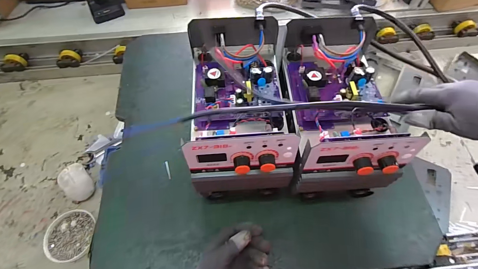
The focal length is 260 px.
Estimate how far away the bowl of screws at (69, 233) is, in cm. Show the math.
Opposite edges: (70, 210), (70, 262)
True size ≈ 10.4 cm
Size in the image = 262 − 210 = 52 px
Distance from the camera = focal length × true size ÷ size in the image = 260 × 10.4 ÷ 52 = 52.0 cm
